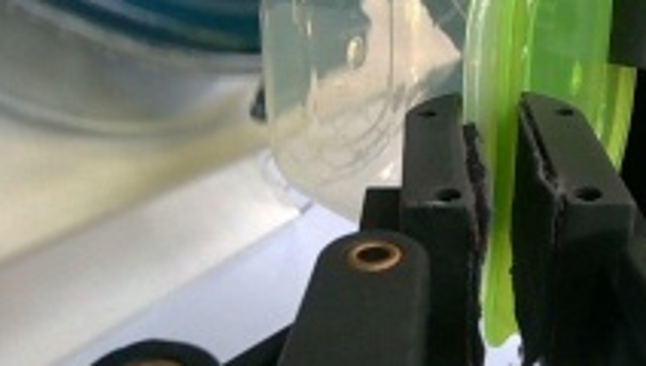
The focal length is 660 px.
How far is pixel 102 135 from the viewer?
0.440 meters

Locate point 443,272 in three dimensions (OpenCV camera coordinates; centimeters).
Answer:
(1.5, 1.1, 7.9)

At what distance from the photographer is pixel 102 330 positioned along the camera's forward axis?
38.1 centimetres

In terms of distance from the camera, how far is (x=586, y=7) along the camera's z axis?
0.528 feet

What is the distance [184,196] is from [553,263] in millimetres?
390

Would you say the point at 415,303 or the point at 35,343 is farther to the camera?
the point at 35,343

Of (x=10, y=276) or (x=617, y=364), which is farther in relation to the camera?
(x=10, y=276)

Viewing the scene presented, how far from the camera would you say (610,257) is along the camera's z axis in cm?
7.4

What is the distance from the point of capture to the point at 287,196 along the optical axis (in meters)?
0.496

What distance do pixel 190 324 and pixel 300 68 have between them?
0.295 m

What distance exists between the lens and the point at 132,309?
0.395 m

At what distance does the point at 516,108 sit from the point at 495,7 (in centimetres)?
1.6

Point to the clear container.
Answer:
(370, 86)

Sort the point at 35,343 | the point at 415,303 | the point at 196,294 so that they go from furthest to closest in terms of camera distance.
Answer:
the point at 196,294 > the point at 35,343 > the point at 415,303

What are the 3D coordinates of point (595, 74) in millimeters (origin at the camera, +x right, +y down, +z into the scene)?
(74, -29, 170)

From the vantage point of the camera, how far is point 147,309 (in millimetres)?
413

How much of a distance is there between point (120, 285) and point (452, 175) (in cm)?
34.5

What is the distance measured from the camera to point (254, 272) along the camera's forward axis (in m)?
0.465
